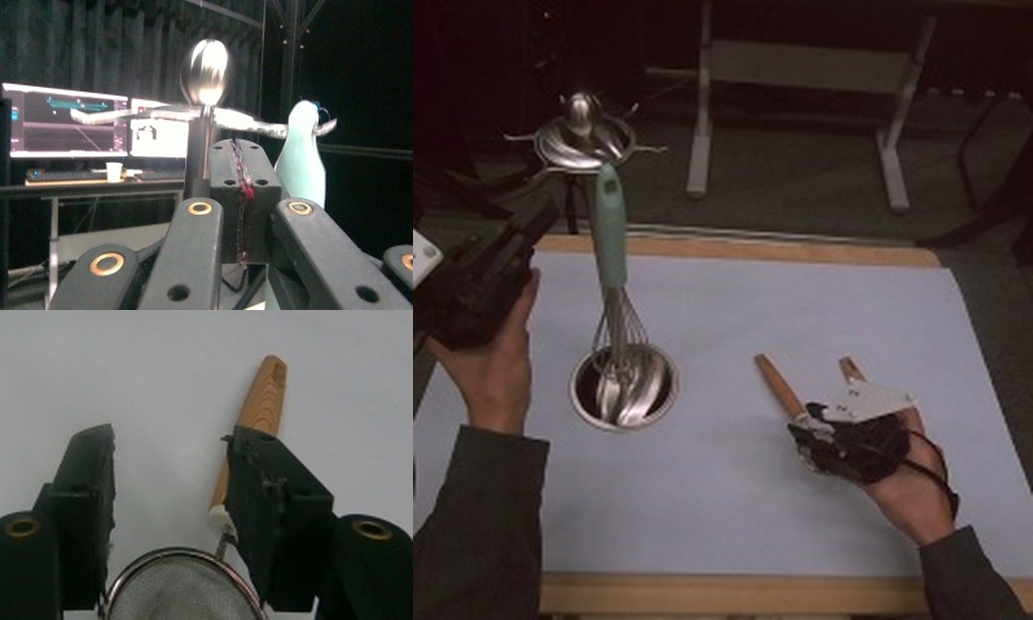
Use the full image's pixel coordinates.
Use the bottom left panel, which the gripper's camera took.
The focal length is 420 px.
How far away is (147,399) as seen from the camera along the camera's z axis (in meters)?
0.231

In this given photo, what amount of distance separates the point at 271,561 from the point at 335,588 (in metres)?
0.012

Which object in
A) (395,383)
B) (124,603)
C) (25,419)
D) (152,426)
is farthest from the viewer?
(395,383)

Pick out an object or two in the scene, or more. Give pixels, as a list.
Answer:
- small mesh strainer (185, 617)

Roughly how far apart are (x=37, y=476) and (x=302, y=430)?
151 mm

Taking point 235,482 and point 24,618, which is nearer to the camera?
point 24,618

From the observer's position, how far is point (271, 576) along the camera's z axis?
8.2 centimetres

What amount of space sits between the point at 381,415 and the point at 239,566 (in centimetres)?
14.2

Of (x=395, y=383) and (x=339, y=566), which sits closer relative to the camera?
(x=339, y=566)

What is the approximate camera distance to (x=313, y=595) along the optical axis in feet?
0.274

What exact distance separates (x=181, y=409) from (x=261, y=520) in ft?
0.516

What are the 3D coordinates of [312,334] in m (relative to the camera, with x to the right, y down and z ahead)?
(0.071, -0.090, 0.299)

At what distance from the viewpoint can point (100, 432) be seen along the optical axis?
3.96 inches

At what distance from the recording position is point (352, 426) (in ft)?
0.871

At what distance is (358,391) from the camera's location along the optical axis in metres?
0.282

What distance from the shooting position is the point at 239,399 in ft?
0.824

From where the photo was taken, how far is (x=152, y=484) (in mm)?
207

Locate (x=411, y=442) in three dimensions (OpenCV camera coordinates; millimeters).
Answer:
(120, -14, 274)
